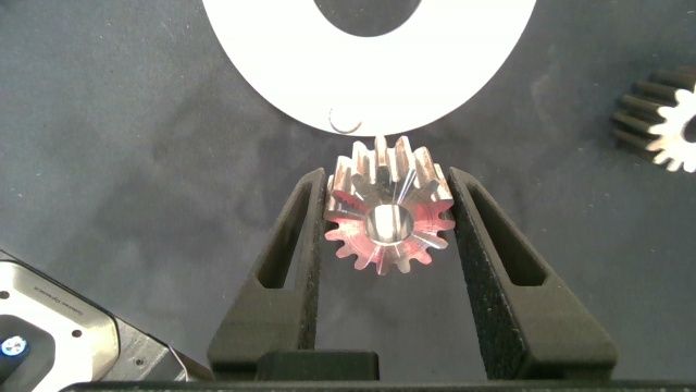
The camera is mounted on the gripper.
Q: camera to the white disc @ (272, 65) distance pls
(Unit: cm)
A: The depth is 15.3 cm.
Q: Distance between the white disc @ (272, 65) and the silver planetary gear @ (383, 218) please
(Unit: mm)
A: It comes to 89 mm.
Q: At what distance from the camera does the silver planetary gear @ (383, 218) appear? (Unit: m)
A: 0.110 m.
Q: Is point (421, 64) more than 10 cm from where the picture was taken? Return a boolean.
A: true
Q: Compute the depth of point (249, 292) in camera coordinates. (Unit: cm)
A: Approximately 7.4 cm.
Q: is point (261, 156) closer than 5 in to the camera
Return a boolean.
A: false
